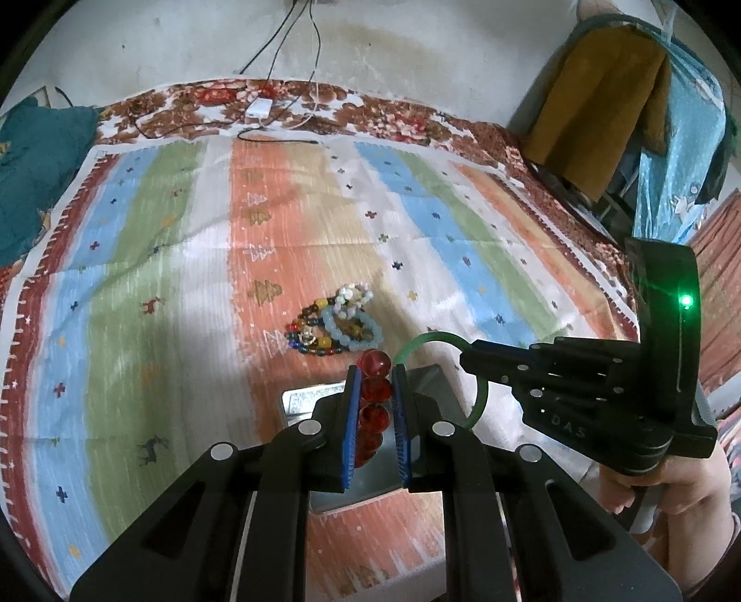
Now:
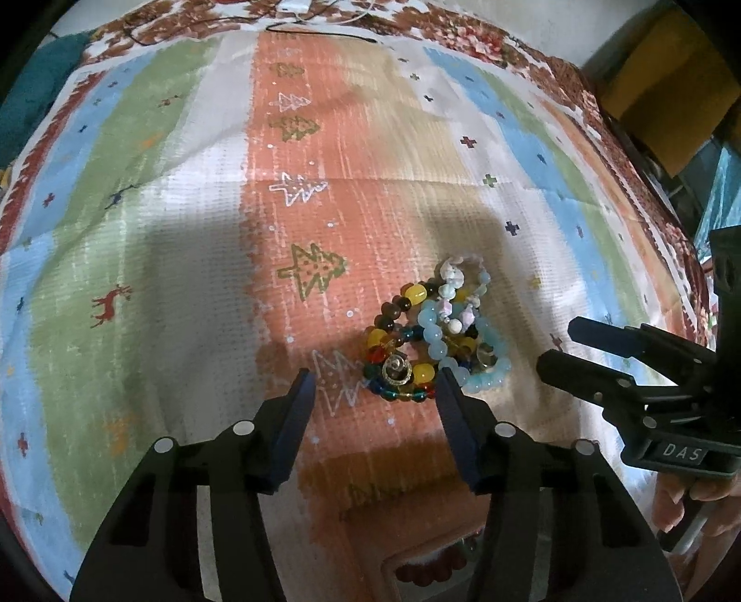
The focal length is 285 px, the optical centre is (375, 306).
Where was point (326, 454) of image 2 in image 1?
[267, 378]
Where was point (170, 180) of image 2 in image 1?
[188, 244]
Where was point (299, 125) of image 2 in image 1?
[259, 215]
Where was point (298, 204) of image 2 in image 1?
[258, 260]
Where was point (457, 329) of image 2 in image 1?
[343, 317]
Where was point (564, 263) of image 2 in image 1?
[444, 283]
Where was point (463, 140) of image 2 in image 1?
[367, 214]
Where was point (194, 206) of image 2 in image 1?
[202, 260]
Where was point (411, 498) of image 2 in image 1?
hidden
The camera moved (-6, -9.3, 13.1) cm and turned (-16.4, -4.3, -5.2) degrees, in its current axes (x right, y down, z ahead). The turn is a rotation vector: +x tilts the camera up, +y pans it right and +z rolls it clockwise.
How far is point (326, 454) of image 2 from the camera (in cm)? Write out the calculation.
In image 1: (267, 378)
Lens distortion: too large to triangulate
Estimated depth ≈ 13.6 cm
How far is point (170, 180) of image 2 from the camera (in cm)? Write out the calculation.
In image 1: (188, 244)
Lens distortion: too large to triangulate
Estimated depth ≈ 15.2 cm
